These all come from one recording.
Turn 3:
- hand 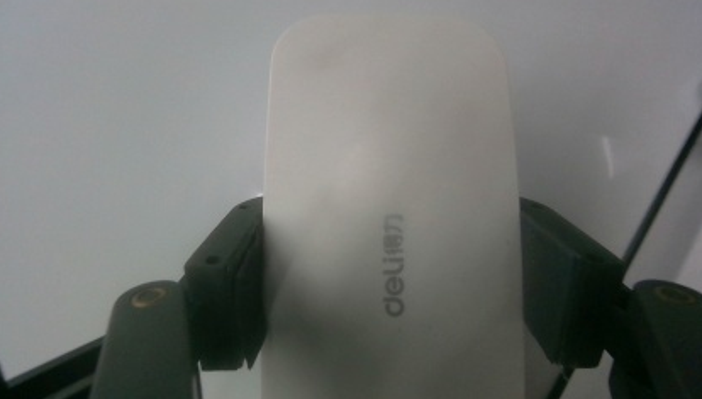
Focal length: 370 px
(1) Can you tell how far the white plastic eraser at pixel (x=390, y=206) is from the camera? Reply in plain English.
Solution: I'd estimate 88 mm.
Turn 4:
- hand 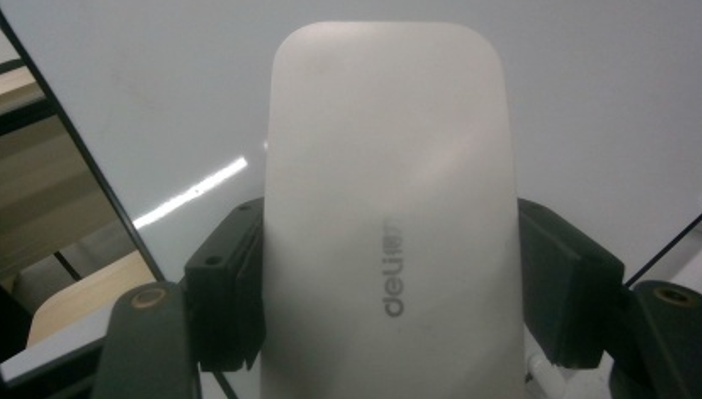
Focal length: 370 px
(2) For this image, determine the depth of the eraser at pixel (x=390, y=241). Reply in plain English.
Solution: Somewhere near 87 mm.
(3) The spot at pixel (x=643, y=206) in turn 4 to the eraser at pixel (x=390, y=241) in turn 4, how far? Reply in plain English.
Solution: I get 211 mm.
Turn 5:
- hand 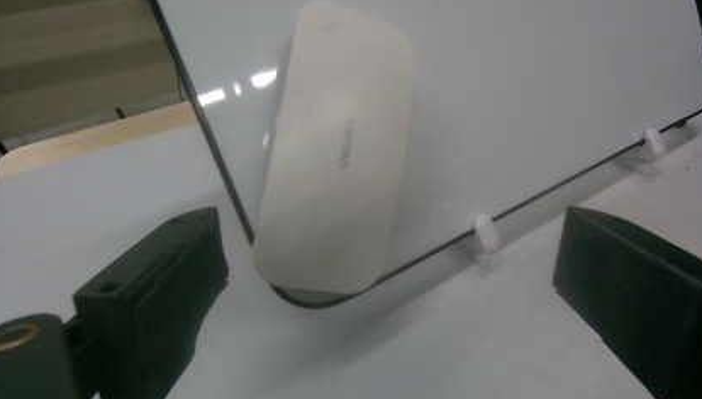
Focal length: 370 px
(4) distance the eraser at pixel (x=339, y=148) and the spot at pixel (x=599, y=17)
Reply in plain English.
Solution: I'd say 225 mm.
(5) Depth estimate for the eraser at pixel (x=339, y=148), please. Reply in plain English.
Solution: Estimated at 193 mm.
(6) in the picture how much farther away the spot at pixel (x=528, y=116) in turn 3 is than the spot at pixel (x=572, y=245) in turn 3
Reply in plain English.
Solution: The gap is 48 mm.
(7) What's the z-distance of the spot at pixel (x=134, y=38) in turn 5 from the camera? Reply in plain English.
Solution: 1180 mm or so.
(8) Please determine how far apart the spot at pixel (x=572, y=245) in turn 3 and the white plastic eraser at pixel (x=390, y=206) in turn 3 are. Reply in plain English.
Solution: Close to 38 mm.
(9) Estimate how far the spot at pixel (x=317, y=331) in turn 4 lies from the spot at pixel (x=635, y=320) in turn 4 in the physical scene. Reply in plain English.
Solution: That's roughly 61 mm.
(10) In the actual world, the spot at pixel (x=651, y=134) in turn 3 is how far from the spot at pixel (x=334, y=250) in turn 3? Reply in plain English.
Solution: Just about 113 mm.
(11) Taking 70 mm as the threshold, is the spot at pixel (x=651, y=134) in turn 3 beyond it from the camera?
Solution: yes
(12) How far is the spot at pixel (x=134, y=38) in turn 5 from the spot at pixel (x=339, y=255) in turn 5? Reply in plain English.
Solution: Around 1327 mm, point to point.
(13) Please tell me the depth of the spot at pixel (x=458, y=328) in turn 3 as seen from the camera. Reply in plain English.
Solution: Its depth is about 84 mm.
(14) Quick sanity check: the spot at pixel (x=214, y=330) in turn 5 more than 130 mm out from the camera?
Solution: yes
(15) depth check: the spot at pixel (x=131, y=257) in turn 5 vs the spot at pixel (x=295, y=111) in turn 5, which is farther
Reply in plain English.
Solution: The spot at pixel (x=295, y=111) in turn 5 is deeper.
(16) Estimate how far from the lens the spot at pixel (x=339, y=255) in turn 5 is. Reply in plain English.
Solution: Maybe 192 mm.
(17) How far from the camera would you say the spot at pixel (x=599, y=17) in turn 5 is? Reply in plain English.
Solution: 264 mm or so.
